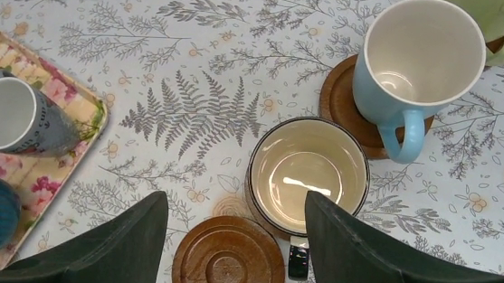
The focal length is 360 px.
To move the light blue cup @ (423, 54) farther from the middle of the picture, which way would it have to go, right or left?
right

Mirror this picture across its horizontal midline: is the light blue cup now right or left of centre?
right

